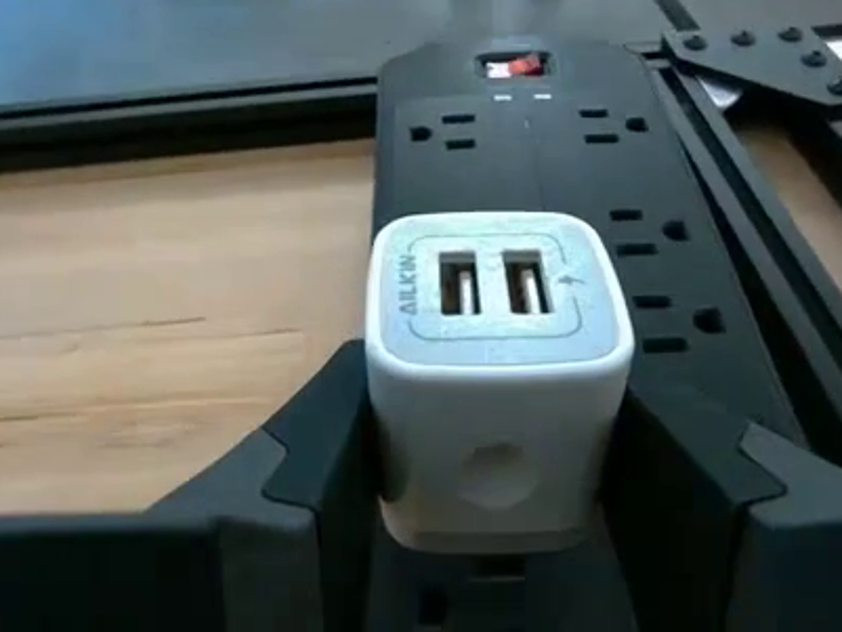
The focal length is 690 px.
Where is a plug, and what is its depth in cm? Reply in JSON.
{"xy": [496, 316], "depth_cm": 8.3}
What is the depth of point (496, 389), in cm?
7.9
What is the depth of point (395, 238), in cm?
9.4
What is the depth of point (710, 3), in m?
2.20
